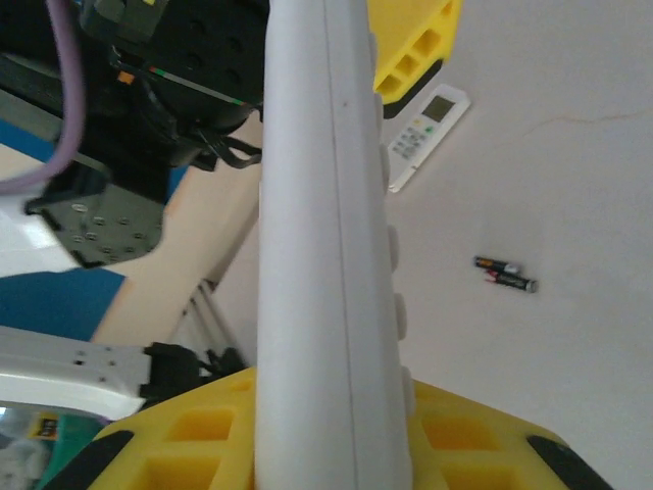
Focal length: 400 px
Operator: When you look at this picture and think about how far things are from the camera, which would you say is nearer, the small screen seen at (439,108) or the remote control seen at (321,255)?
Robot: The remote control.
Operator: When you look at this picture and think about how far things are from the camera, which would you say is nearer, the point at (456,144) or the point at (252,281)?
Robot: The point at (456,144).
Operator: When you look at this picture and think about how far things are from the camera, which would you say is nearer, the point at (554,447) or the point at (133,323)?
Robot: The point at (554,447).
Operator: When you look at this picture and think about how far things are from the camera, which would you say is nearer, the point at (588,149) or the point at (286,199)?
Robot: The point at (286,199).
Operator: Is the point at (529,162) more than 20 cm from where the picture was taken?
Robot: Yep.
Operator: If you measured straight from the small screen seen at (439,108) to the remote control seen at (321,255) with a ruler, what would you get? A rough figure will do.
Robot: 44 cm.
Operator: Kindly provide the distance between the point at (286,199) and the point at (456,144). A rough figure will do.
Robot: 41 cm.
